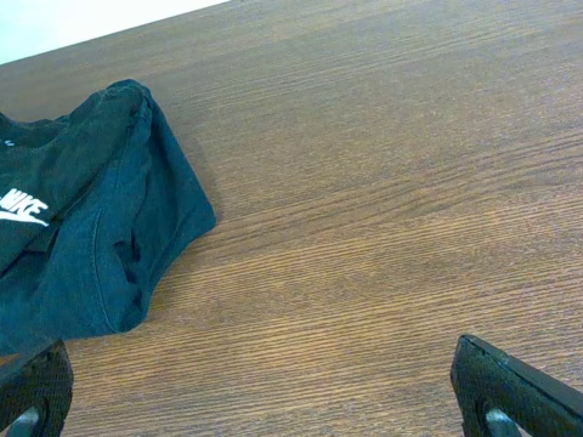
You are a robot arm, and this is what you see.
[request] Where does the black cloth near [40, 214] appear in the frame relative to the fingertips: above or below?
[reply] In the frame, the black cloth near [40, 214] is above the fingertips.
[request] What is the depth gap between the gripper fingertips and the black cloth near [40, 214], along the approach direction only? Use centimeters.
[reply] 15.1 cm in the pointing direction.
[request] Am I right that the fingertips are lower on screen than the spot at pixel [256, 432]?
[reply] No.
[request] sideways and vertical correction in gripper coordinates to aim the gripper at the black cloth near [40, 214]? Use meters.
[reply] It's 0.140 m to the left and 0.033 m down in the gripper's frame.
